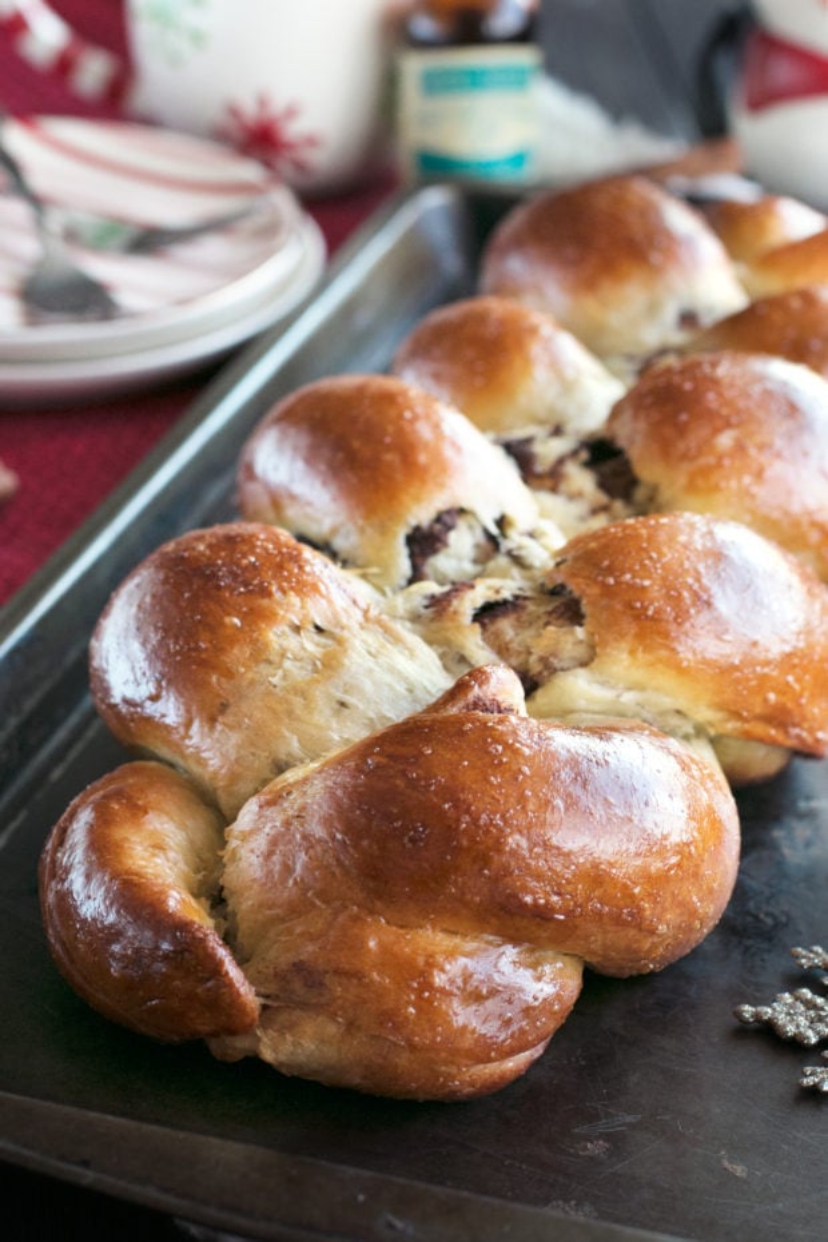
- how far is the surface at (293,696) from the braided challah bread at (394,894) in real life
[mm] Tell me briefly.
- About 49 millimeters apart.
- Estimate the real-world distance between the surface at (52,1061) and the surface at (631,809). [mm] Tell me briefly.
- Best guess: 121 millimeters.
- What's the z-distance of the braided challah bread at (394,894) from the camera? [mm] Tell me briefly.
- 425 millimeters, roughly.
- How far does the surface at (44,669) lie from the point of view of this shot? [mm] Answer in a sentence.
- The surface at (44,669) sits about 505 millimeters away.
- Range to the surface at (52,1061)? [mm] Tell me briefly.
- 436 millimeters or so.
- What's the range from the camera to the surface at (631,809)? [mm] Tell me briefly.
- About 436 millimeters from the camera.
